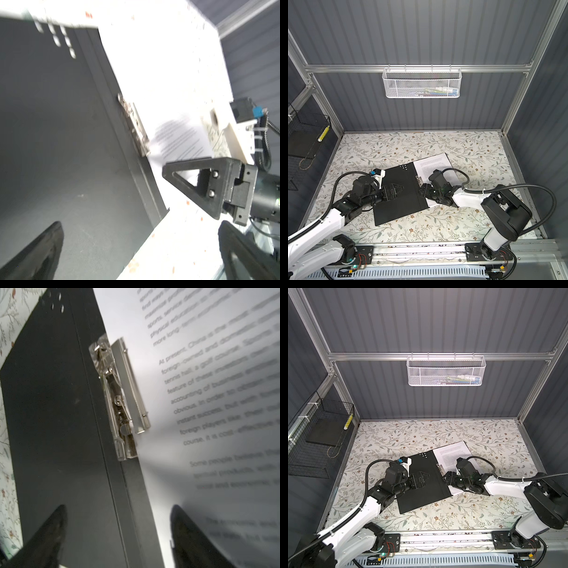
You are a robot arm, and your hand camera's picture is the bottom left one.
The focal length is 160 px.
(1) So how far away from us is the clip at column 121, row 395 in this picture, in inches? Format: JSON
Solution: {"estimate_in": 4.9}
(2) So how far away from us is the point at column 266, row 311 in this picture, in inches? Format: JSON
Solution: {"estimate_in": 3.3}
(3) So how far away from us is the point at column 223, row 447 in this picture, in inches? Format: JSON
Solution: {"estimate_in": 3.8}
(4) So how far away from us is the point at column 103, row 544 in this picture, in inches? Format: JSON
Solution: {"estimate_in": 5.7}
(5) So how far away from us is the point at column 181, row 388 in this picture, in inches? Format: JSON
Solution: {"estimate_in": 4.1}
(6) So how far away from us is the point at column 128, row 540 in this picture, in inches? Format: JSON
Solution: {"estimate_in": 5.2}
